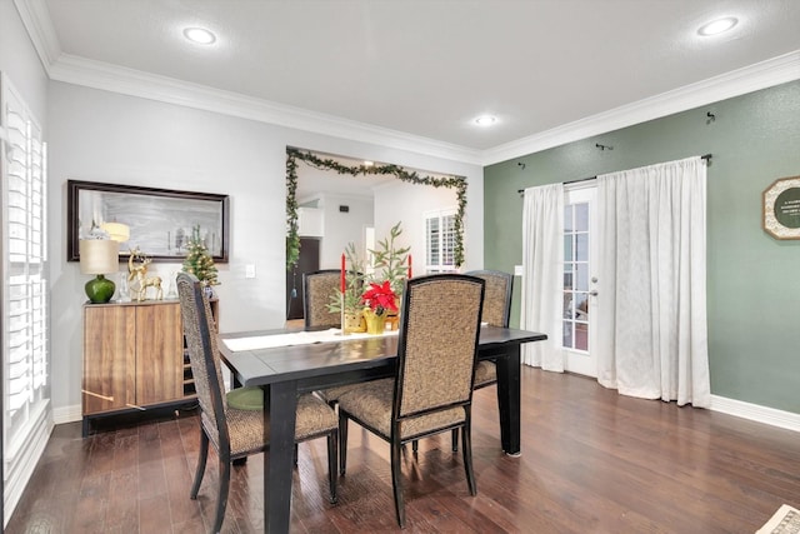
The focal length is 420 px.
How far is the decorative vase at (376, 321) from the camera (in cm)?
252.0
